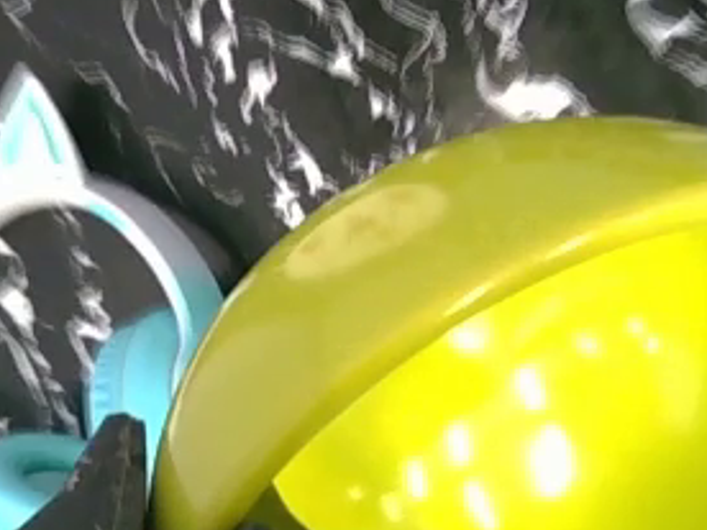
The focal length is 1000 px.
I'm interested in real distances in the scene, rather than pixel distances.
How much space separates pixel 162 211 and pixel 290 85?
0.076 m

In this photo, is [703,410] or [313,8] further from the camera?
[313,8]

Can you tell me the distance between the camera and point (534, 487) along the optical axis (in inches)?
6.95

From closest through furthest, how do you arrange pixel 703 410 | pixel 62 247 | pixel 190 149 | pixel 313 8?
pixel 703 410, pixel 313 8, pixel 190 149, pixel 62 247

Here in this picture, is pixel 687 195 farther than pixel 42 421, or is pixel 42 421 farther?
pixel 42 421

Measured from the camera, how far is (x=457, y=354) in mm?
171

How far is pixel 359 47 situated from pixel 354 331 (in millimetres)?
289

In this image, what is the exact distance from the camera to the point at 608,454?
0.575 ft

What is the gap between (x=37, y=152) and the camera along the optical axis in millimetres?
386

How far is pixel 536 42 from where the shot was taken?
0.354m

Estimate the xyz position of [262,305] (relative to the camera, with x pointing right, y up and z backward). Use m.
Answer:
(-0.010, -0.005, -0.110)

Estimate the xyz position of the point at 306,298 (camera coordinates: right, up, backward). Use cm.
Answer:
(-0.5, -0.3, -10.5)

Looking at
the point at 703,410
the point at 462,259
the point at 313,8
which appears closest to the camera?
the point at 462,259

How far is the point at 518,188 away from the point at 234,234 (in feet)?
0.999

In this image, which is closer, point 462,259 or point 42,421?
point 462,259

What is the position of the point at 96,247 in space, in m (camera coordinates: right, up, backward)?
(-0.111, 0.008, -0.421)

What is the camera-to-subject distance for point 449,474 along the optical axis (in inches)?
6.86

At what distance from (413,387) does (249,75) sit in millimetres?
239

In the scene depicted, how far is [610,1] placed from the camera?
345 mm

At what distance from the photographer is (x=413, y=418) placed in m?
0.171

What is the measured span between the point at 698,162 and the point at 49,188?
1.058 feet

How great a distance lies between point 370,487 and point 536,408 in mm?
32

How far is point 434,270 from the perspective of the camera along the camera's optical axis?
96mm
